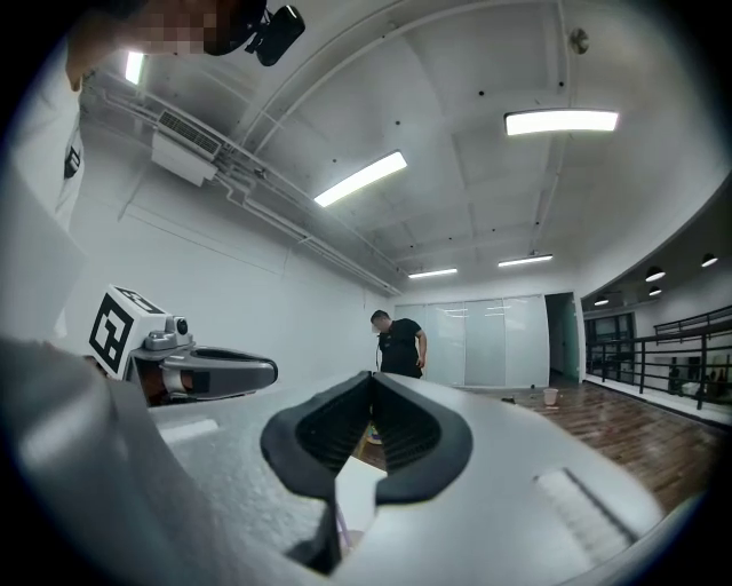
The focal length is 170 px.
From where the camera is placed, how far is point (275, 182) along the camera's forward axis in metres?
2.114

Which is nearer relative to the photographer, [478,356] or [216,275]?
[216,275]

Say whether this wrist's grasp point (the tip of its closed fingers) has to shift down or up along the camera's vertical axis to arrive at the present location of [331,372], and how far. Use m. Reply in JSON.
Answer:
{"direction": "down", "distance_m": 1.678}

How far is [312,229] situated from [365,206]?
1127mm

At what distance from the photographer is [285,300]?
2.752 m

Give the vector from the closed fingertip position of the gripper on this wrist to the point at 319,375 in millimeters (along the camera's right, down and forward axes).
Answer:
(-1017, 1644, 3029)

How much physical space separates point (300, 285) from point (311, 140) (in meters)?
2.342

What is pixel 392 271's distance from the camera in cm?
545.0

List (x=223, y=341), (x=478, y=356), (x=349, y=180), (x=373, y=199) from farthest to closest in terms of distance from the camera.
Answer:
(x=478, y=356), (x=373, y=199), (x=223, y=341), (x=349, y=180)

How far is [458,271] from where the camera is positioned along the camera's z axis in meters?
4.780

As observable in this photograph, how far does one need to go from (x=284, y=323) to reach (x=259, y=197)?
2091mm

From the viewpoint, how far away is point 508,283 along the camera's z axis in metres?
3.886

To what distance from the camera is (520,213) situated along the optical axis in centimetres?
269.4

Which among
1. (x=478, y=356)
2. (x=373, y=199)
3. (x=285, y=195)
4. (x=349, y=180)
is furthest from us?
(x=478, y=356)

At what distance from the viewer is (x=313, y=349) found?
3.121 metres

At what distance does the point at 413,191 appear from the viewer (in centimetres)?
273.3

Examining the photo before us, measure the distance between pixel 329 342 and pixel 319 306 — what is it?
31.76 inches

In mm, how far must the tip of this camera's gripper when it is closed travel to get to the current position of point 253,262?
2924

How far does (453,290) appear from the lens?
4717 millimetres

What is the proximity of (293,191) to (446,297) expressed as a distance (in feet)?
14.994

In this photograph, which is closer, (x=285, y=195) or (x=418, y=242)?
(x=285, y=195)

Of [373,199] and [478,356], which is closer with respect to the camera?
[373,199]

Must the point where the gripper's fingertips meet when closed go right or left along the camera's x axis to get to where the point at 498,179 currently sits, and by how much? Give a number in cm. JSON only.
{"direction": "right", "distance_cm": 207.9}

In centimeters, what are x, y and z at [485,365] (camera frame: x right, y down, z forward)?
(289.7, 190.1, 368.4)

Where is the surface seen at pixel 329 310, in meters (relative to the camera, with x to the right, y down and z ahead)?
(-0.868, 0.423, 3.546)

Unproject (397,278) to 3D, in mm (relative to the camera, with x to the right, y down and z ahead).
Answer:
(881, -403, 5683)

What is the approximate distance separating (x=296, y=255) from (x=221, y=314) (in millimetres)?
1616
